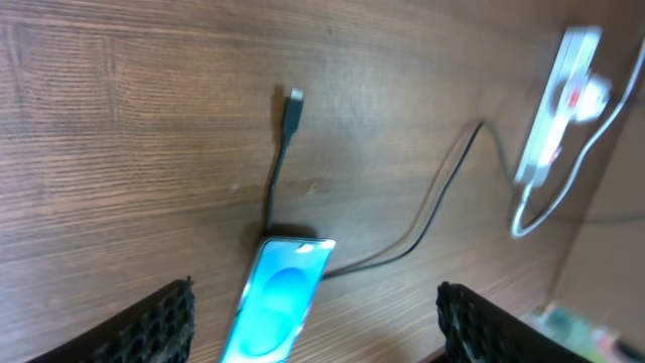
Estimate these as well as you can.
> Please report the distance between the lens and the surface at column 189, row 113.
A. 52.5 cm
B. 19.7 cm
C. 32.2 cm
B
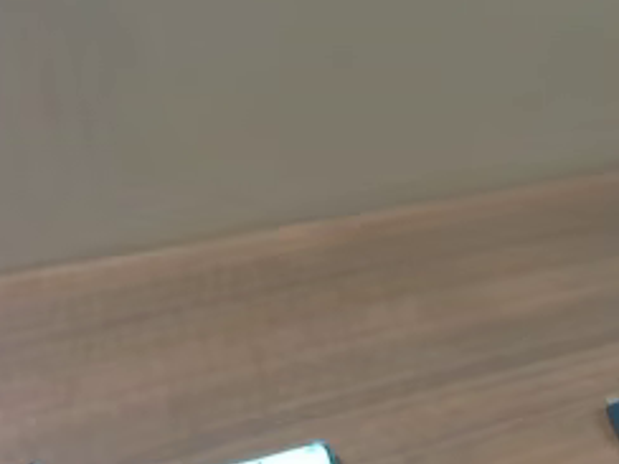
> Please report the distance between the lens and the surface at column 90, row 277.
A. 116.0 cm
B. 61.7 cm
B
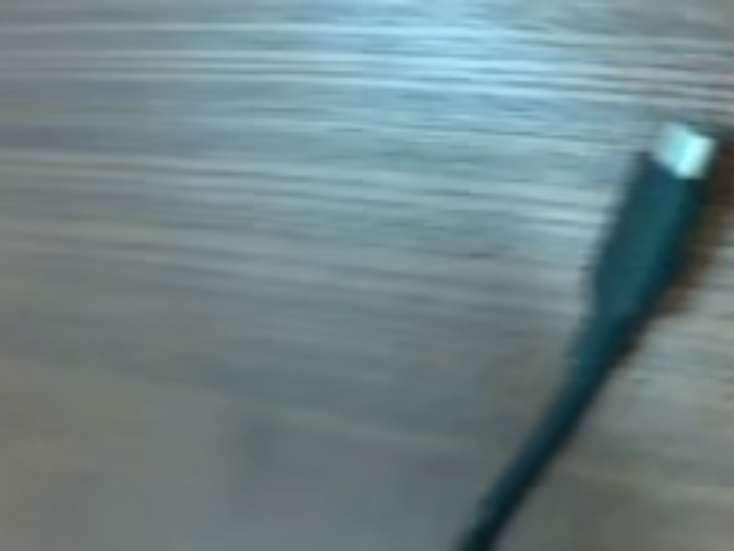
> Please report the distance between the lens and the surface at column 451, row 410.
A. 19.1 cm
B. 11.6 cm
A
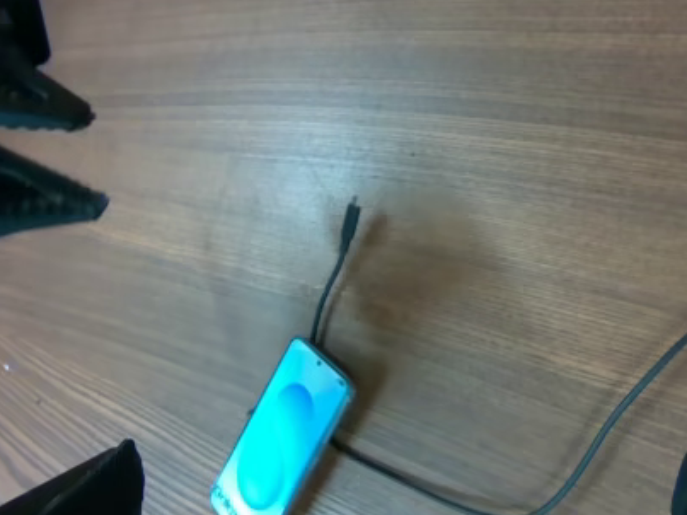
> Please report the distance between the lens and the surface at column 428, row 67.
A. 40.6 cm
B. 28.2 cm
A
